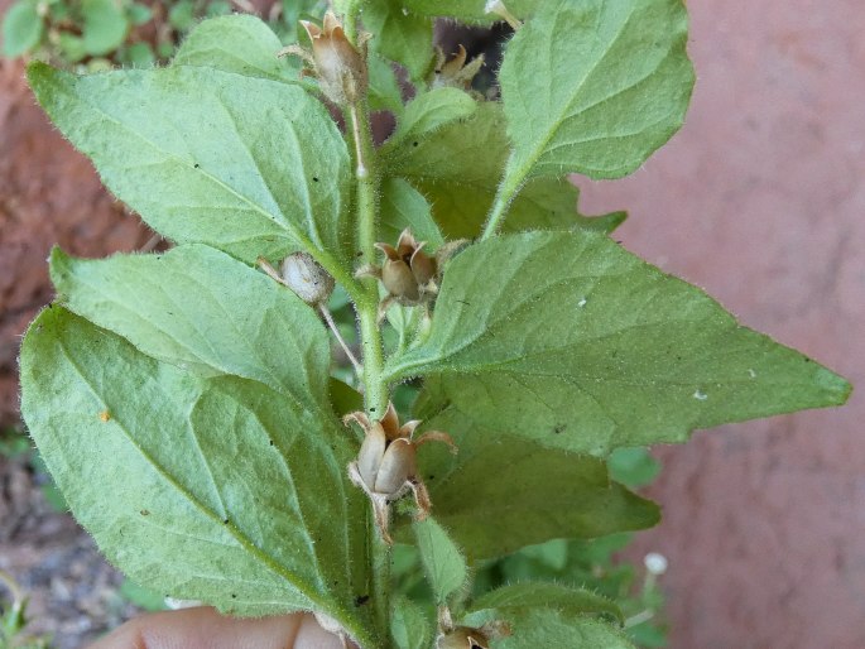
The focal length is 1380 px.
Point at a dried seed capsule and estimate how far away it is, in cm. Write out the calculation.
Location: (390, 464)
Edge pixels: (388, 404), (392, 542)
Span in pixels = √((392 − 388)² + (542 − 404)²) = 138 px
Actual span ≈ 1.5 cm
Depth = focal length × actual span / span in pixels = 1380 × 1.5 / 138 = 15.0 cm
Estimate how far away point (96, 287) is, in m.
0.17
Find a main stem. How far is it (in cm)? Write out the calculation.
Location: (371, 344)
Edge pixels: (364, 101), (383, 647)
Span in pixels = √((383 − 364)² + (647 − 101)²) = 546 px
Actual span ≈ 6.5 cm
Depth = focal length × actual span / span in pixels = 1380 × 6.5 / 546 = 16.4 cm
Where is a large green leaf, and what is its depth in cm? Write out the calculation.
Location: (599, 349)
Edge pixels: (432, 322), (849, 390)
Span in pixels = √((849 − 432)² + (390 − 322)²) = 423 px
Actual span ≈ 4.7 cm
Depth = focal length × actual span / span in pixels = 1380 × 4.7 / 423 = 15.3 cm
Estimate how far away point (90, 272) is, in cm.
17.5
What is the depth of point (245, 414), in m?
0.16
